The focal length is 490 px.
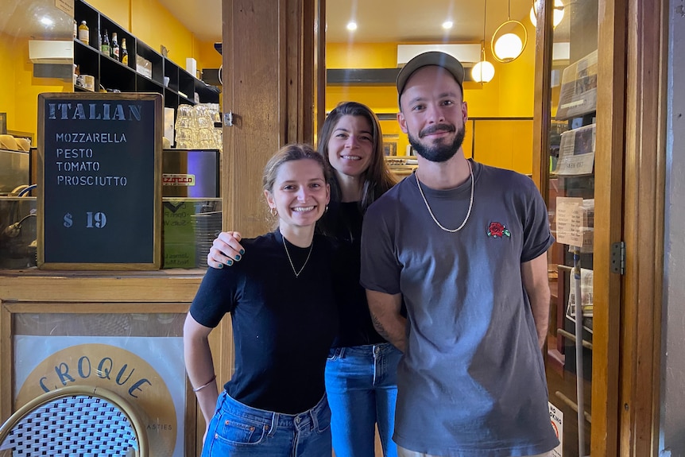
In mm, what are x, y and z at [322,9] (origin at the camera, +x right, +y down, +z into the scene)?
(-71, -767, 1715)

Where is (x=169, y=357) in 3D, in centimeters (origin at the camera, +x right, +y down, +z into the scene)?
(-56, 42, 158)

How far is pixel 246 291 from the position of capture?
1086 millimetres

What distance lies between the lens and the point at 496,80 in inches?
249

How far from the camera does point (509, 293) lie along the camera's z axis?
1120 mm

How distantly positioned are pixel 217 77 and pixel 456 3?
3654 mm

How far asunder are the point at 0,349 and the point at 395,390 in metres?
1.25

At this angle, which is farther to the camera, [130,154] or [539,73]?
[539,73]

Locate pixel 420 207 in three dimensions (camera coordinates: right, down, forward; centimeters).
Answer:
(19, -5, 117)

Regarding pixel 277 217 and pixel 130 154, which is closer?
pixel 277 217

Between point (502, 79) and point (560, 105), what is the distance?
14.6 feet

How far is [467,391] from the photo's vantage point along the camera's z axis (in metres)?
1.09

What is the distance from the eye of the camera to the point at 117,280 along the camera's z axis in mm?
1546

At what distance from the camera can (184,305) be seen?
1.56 meters

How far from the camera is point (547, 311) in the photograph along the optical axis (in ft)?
4.17

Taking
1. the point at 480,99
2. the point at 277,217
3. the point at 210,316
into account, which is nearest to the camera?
the point at 210,316

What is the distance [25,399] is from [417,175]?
1425 millimetres

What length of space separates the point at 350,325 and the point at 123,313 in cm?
75

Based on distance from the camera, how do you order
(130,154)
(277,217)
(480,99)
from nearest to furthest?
(277,217)
(130,154)
(480,99)

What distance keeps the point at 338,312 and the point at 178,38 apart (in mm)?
3780

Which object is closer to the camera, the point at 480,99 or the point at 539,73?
the point at 539,73

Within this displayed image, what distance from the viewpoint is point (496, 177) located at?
3.89 feet

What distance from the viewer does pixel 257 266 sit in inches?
43.2
